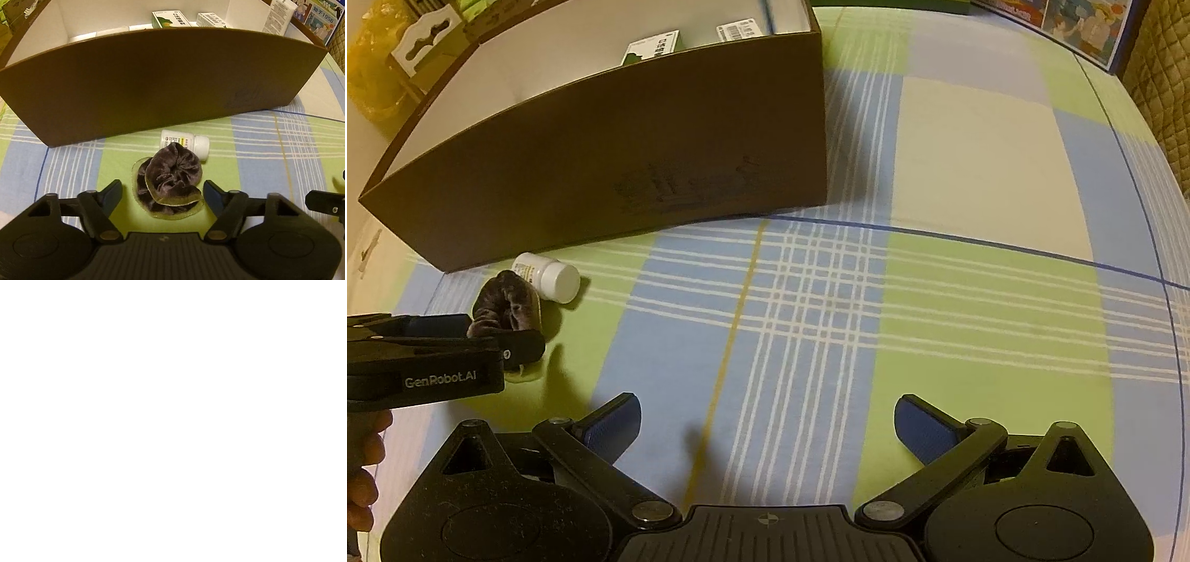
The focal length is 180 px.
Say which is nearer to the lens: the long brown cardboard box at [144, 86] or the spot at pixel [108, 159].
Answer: the long brown cardboard box at [144, 86]
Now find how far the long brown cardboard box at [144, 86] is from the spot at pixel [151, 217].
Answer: 11.7 cm
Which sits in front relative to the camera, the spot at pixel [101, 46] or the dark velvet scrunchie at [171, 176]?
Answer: the spot at pixel [101, 46]
